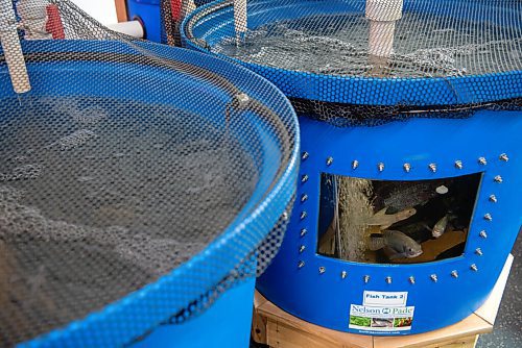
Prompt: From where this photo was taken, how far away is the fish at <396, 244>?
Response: 263 centimeters.

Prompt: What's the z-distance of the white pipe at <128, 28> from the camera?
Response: 388 centimeters.

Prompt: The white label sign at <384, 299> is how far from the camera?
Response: 267 centimeters.

